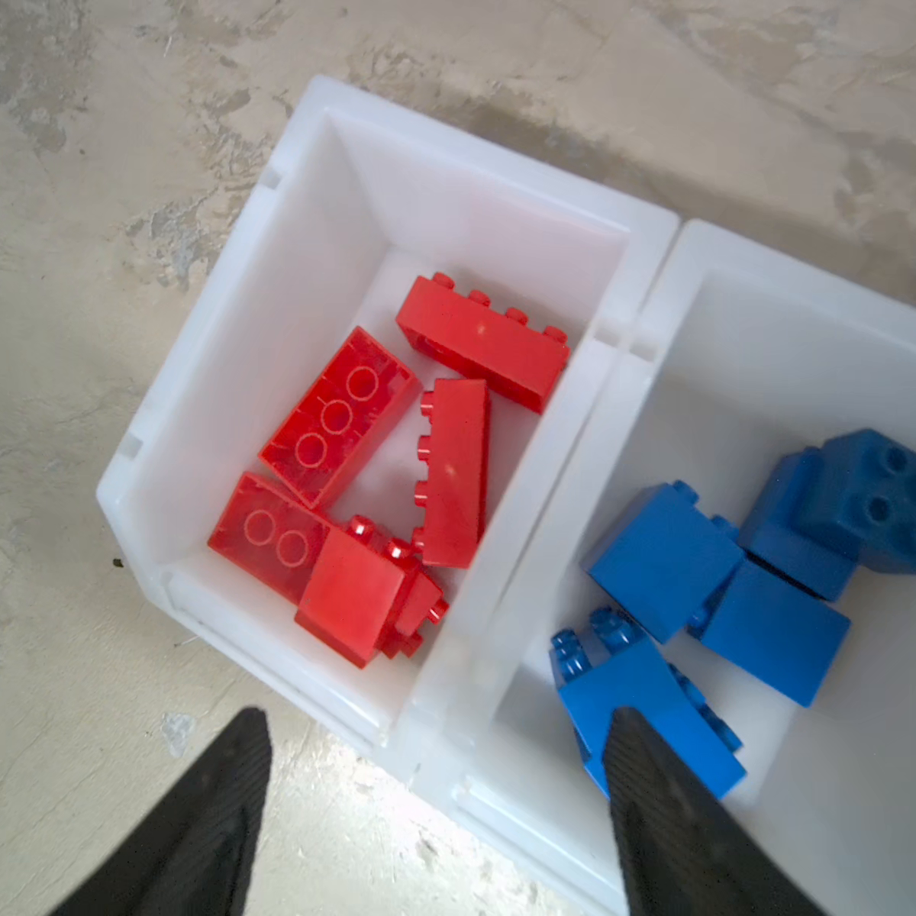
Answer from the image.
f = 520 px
Query: Estimate depth: the red lego at pixel (351, 408). [cm]
Result: around 20.5 cm
Query: With the gripper opened to 8.3 cm, will the red lego at pixel (351, 408) fit between the fingers? (Y/N)
Result: Y
Query: What is the direct line distance between the small blue lego at pixel (637, 682) and the red lego at pixel (351, 408) (cm)?
Result: around 13.3 cm
Query: What is the depth value of the blue brick at pixel (667, 555) (cm)?
Result: around 16.8 cm
Query: Determine the length of the red lego at pixel (351, 408). [cm]
Result: around 6.4 cm
